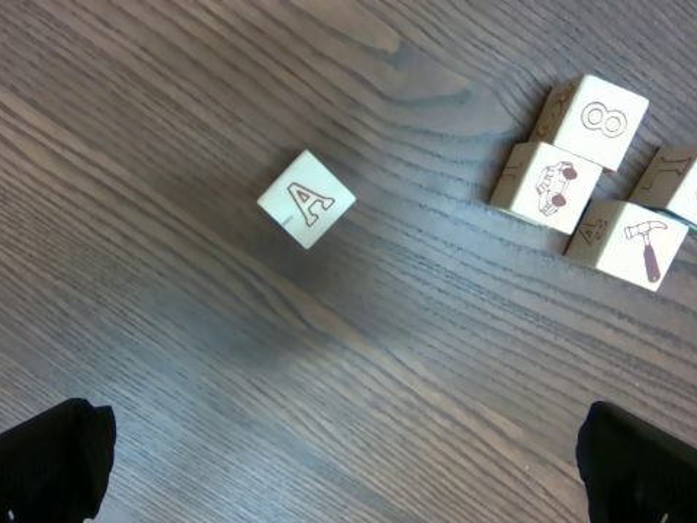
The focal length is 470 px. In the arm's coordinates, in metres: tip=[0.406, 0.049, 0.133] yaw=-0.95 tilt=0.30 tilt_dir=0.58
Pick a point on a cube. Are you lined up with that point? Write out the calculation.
Cube: at (307, 199)
Spot straight below the gripper: (322, 286)
Error right in the picture ≈ -0.007 m
Error up in the picture ≈ 0.043 m
Picture right, in the arm's axes = (cos(yaw), sin(yaw)) = (cos(-0.95), sin(-0.95)) = (0.582, -0.813)
Picture up, in the arm's axes = (-sin(yaw), cos(yaw)) = (0.813, 0.582)
Move = error right * picture right + error up * picture up = -0.007 * (0.582, -0.813) + 0.043 * (0.813, 0.582) = (0.031, 0.031) m
Target = tip + move = (0.406, 0.049) + (0.031, 0.031) = (0.437, 0.080) m
Distance to move = sqrt(0.031^2 + 0.031^2) = 0.044 m
Lined up (within 0.02 m)? 0.044 >= 0.02, so no
